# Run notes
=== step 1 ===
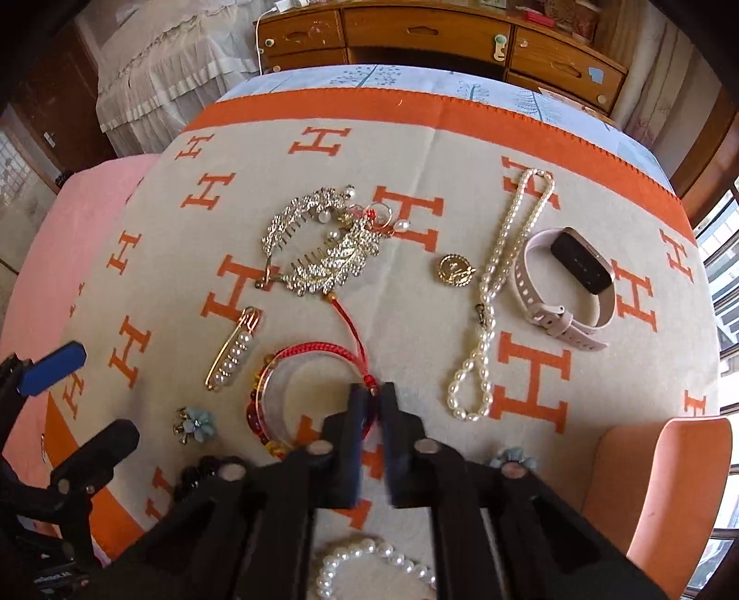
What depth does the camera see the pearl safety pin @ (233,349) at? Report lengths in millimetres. 144 mm.
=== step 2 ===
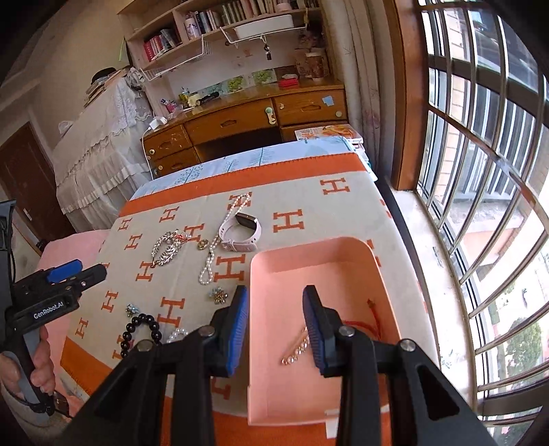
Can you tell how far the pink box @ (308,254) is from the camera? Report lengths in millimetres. 236 mm.
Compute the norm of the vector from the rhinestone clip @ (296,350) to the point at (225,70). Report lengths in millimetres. 1608 mm.
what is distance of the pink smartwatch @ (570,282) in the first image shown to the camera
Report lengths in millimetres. 139 mm.
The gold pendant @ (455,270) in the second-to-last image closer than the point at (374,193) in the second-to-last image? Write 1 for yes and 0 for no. 1
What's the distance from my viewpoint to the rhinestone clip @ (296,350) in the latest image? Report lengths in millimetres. 191 mm.
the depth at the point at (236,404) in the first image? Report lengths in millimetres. 133 mm.
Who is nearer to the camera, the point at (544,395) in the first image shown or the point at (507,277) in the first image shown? The point at (544,395) in the first image shown.
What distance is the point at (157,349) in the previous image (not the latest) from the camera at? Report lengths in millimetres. 150 mm.
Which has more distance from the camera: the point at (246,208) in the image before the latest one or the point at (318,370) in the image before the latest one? The point at (246,208) in the image before the latest one.
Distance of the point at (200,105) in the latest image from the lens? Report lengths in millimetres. 1101 mm.
